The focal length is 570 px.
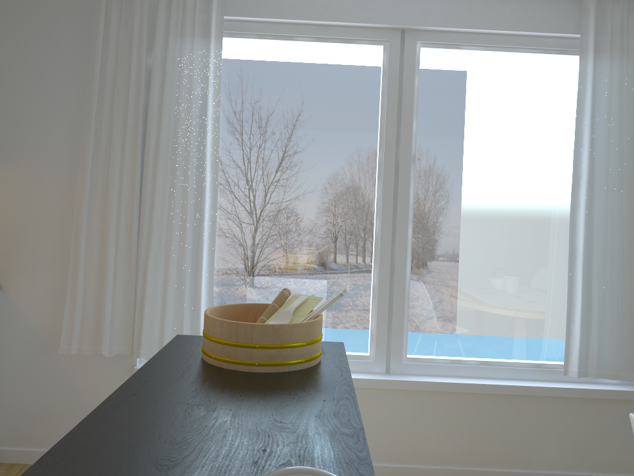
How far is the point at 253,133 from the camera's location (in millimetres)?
3164

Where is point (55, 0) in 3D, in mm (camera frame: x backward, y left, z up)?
(-3034, 1429, 1293)

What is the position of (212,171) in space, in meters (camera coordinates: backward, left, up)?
(-3.05, 0.56, 0.36)

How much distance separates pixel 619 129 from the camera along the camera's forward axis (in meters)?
3.00

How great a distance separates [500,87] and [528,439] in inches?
76.2

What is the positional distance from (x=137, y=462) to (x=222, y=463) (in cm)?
15

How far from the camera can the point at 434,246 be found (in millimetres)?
3201

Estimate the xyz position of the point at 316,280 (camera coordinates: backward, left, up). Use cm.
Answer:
(-320, 1, -24)

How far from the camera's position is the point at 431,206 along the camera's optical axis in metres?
3.19

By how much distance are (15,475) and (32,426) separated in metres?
0.24

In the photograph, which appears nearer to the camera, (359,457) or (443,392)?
(359,457)

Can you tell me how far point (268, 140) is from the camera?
3.17m

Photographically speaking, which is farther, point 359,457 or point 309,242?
point 309,242

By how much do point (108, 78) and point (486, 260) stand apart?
2296 millimetres

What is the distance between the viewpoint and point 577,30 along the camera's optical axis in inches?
120

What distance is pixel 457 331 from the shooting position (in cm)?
322

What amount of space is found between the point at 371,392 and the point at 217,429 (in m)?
2.03

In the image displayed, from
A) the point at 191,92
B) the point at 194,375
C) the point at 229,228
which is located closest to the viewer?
the point at 194,375

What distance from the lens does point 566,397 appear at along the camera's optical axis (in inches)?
124

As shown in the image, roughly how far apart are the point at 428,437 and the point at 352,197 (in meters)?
1.36

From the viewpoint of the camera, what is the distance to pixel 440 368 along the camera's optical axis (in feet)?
10.5

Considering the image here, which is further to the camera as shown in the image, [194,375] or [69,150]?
[69,150]

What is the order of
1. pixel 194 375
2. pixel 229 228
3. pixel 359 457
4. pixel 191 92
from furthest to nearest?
pixel 229 228 → pixel 191 92 → pixel 194 375 → pixel 359 457
